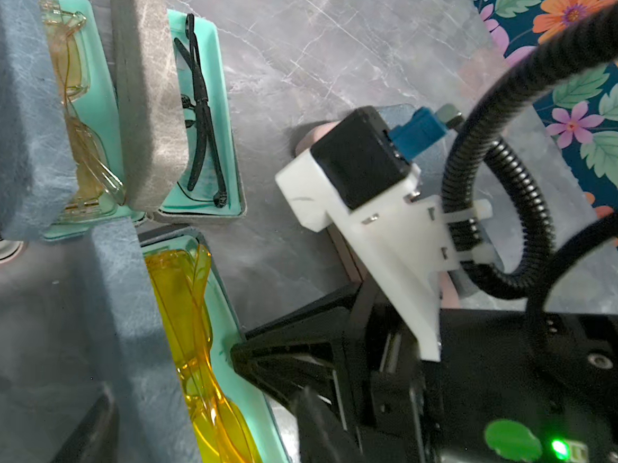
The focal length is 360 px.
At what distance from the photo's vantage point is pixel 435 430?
154mm

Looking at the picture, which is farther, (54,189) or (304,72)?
(304,72)

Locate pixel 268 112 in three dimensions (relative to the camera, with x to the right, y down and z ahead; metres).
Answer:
(-0.036, -0.095, 0.301)

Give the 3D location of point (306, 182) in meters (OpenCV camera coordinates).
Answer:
(-0.002, -0.019, 0.150)

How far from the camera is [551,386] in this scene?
0.472 ft

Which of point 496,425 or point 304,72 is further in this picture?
point 304,72

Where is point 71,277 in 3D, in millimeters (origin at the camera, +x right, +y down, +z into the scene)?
(-133, 25, 176)

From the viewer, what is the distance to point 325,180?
148 millimetres

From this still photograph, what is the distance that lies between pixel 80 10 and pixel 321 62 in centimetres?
22.8

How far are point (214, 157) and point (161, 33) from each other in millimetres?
90

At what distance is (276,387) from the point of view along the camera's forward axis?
19.1 cm

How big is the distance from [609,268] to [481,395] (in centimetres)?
49.9

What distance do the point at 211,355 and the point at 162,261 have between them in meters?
0.059

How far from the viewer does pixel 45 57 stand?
126mm

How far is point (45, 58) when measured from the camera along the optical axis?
12.6cm

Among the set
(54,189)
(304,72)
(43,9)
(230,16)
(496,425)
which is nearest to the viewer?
(54,189)

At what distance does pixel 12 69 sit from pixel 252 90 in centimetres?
20.3

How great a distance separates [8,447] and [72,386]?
0.035 metres

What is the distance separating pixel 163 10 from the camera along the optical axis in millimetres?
164

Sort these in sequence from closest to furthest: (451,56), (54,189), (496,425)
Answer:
(54,189)
(496,425)
(451,56)

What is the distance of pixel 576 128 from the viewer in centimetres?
64.6

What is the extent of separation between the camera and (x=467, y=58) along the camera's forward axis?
0.545 meters

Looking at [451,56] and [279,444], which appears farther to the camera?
[451,56]
